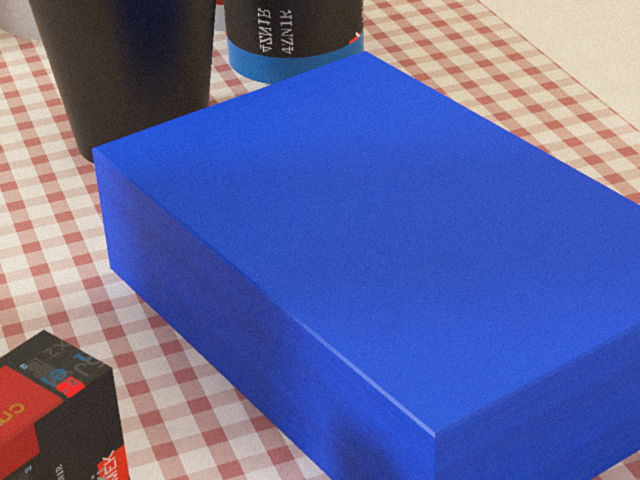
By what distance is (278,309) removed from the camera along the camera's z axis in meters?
0.41

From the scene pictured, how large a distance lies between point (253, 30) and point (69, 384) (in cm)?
31.4

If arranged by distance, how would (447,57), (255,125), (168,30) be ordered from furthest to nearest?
(447,57) > (168,30) > (255,125)

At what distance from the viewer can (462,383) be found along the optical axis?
37.5 centimetres

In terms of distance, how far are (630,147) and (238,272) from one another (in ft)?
0.78

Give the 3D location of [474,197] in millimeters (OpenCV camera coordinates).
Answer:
(53, -15, 456)

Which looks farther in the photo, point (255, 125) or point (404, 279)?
point (255, 125)

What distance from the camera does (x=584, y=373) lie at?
0.39 meters

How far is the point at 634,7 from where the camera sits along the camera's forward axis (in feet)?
7.66

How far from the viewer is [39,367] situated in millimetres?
366

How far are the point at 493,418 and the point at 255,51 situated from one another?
318mm

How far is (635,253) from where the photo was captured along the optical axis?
0.42m

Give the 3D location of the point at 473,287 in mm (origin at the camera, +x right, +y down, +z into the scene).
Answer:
(48, 15, 413)

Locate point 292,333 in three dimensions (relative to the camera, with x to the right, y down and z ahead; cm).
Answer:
(-0.8, 2.9, 40.8)

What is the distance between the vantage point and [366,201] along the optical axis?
17.95 inches

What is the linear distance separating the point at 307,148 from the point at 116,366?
0.10 m

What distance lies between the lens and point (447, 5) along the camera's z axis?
0.72 meters

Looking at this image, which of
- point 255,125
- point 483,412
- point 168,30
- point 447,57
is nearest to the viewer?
point 483,412

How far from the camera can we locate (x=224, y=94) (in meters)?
0.64

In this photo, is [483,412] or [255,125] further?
[255,125]

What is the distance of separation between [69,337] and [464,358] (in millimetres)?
171

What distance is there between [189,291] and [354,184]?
0.07 m
